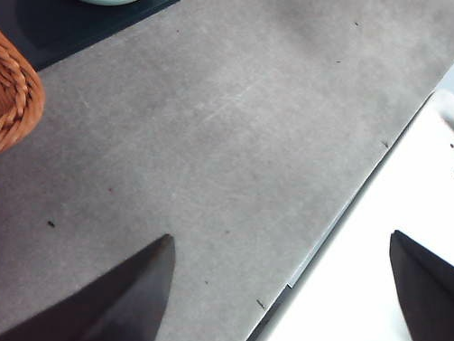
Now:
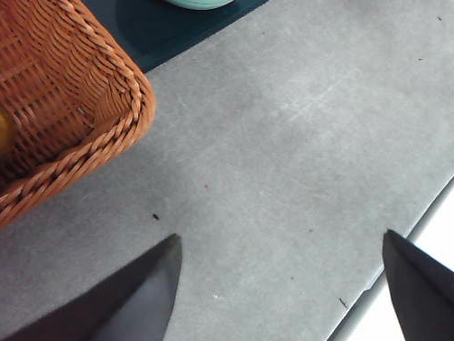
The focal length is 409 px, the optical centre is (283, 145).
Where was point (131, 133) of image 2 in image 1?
[14, 129]
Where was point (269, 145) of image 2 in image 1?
[183, 145]
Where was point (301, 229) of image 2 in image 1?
[217, 231]
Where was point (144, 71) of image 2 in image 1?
[39, 66]
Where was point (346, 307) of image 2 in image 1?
[264, 308]
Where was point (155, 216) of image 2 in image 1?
[51, 223]
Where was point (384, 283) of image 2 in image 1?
[306, 281]
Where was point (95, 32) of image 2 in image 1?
out of view
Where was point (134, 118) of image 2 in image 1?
[19, 114]
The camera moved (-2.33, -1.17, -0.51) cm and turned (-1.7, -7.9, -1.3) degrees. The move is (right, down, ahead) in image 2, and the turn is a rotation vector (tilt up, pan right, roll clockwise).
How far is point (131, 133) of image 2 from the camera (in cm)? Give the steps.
In image 1: (14, 129)
Lens distortion: small
Without the rotation = (14, 129) rotated by (1.7, 7.9, 1.3) degrees = (89, 113)
Parallax in x = 89 - 131 = -42 px
Pixels from centre = 89 - 283 = -194 px
Depth = (focal length * move right - pixels from centre * move ahead) / parallax = (409 * (-2.33) - (-194) * (-0.51)) / (-42) = (-952.97 - 98.94) / (-42) = -1051.91 / (-42) = 25.0 cm
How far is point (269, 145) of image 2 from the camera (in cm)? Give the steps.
In image 1: (183, 145)
Lens distortion: small
Without the rotation = (183, 145) rotated by (1.7, 7.9, 1.3) degrees = (241, 131)
Parallax in x = 241 - 269 = -28 px
Pixels from centre = 241 - 283 = -42 px
Depth = (focal length * move right - pixels from centre * move ahead) / parallax = (409 * (-2.33) - (-42) * (-0.51)) / (-28) = (-952.97 - 21.42) / (-28) = -974.39 / (-28) = 34.8 cm
